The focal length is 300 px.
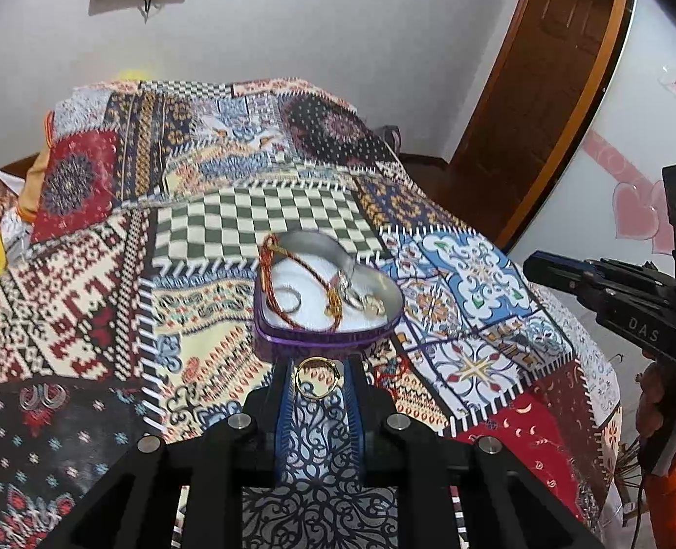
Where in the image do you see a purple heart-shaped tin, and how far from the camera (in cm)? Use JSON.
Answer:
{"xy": [320, 339], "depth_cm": 16.2}

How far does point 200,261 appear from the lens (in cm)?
21.4

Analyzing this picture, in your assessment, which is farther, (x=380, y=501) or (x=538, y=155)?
(x=538, y=155)

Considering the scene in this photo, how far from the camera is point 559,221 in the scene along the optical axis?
0.95 m

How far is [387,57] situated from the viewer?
133.5 cm

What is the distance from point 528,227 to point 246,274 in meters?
1.27

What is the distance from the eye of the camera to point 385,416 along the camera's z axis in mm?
82

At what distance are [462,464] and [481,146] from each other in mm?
2207

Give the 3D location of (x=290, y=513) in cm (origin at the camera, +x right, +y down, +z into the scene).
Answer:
(-2.0, 10.8, 10.3)

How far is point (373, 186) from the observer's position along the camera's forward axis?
0.37 meters

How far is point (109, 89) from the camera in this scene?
40.7cm

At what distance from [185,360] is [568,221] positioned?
4.180 feet

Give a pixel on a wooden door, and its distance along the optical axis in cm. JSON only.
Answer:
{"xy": [539, 95], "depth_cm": 128.4}

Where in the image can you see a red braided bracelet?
(270,286)

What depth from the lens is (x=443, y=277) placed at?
10.98 inches

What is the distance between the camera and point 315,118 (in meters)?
0.64

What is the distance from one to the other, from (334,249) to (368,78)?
1.61 m

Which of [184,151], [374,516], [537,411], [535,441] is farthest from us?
[184,151]

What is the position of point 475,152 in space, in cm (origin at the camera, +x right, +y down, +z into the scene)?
(98.2, -87.5, 185.1)

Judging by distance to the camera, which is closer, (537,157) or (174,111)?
(174,111)
